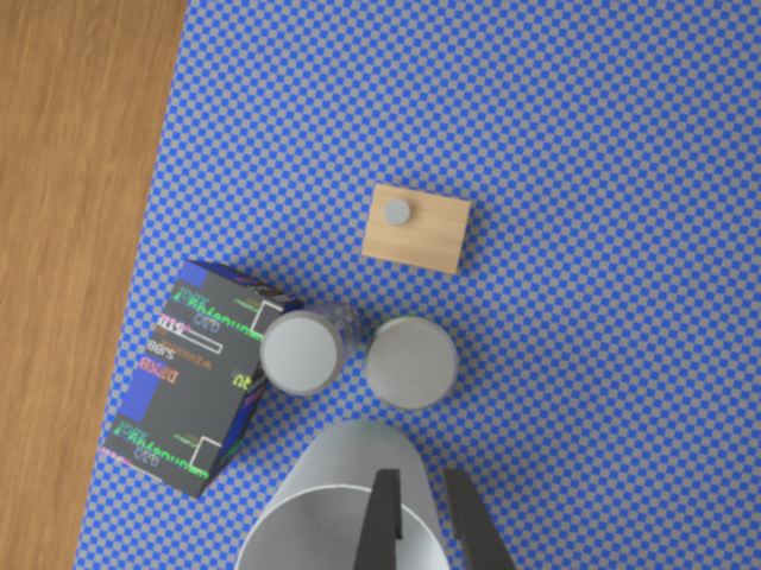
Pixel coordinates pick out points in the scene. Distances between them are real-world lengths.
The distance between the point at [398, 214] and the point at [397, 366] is 136 millimeters.
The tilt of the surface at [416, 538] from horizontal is 86 degrees.
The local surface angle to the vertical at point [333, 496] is 90 degrees.
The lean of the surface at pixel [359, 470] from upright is 2 degrees.
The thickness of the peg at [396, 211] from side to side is 23 millimeters.
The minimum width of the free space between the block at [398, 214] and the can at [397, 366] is 45 millimeters.
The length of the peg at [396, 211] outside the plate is 9 millimeters.
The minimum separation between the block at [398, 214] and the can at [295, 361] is 49 millimeters.
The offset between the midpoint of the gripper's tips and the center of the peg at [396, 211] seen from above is 133 millimeters.
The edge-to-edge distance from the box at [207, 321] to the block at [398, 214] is 73 millimeters.
